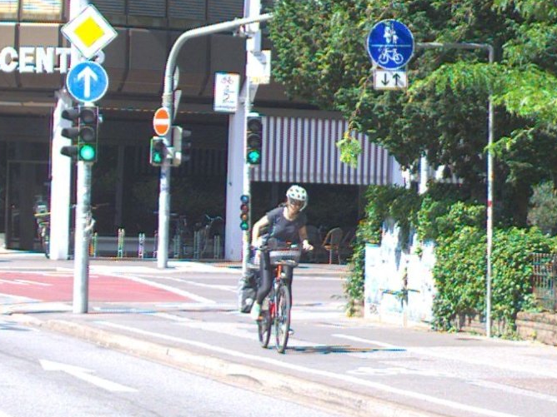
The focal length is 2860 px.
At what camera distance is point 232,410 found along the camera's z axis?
22.9m

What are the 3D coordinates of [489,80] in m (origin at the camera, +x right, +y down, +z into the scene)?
(2.33, -1.41, 31.59)

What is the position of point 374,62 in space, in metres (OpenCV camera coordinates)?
(1.28, -1.94, 38.04)

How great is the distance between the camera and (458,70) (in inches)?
1390

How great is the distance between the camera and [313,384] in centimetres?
2514

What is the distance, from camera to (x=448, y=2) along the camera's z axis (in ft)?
124

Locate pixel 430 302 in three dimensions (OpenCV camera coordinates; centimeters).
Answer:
(206, 126, 3860)

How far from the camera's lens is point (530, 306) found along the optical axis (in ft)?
111

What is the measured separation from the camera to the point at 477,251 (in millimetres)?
36018

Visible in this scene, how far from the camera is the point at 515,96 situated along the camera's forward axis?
113ft

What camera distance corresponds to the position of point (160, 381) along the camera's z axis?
2623 centimetres

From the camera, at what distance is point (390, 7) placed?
36941mm
